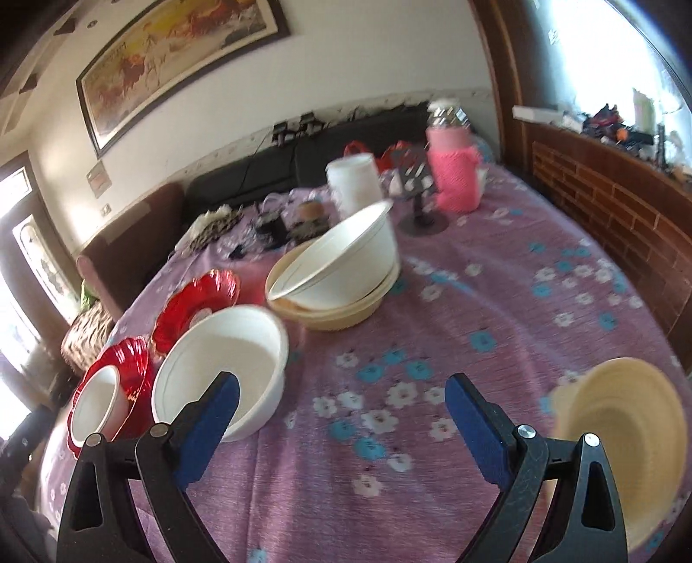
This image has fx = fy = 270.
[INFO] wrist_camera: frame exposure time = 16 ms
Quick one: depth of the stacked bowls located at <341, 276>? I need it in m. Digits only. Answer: 0.213
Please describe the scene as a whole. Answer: An indoor room contains a large table on which pale bowls, scalloped red dishes and a pink container are placed. Dark upholstered seating stands behind the table, and a framed painting hangs on the wall above. A brick-patterned ledge bearing assorted items is on the right, and bright light enters from the left.
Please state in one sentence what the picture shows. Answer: The picture shows a table with a floral purple cloth, holding several bowls, red dishes and other household items, with a pair of gripper fingers in the foreground.
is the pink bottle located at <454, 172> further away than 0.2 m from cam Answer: yes
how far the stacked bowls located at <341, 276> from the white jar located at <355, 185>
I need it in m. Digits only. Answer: 0.257
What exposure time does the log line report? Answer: 16 ms
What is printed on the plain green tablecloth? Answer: The cloth is purple, with printed flowers.
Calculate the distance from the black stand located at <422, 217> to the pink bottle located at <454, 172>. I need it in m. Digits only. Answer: 0.096
